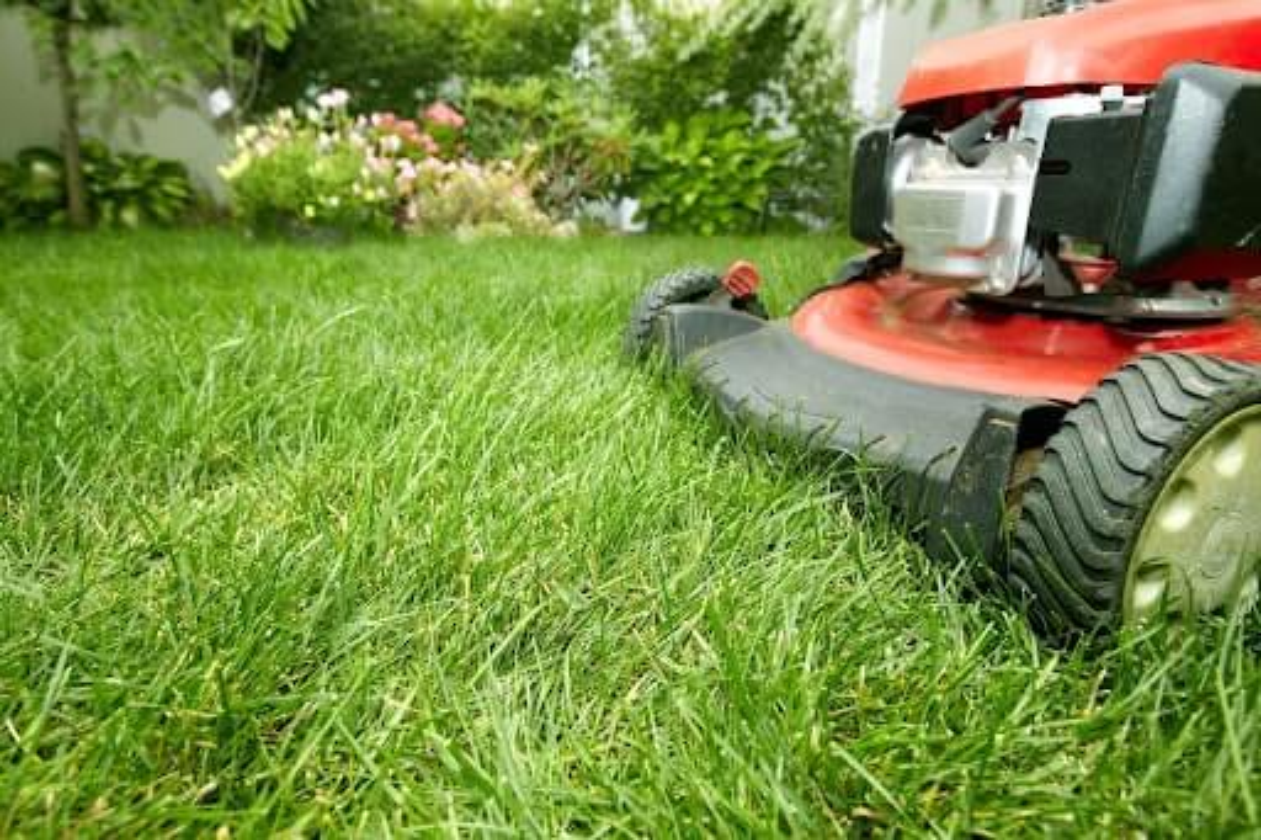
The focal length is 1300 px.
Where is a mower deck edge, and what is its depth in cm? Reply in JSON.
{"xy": [865, 420], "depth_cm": 119.6}
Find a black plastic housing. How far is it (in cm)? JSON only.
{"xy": [870, 188], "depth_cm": 143.6}
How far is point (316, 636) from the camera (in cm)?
98.4
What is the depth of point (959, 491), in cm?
105.6
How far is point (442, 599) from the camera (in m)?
1.038
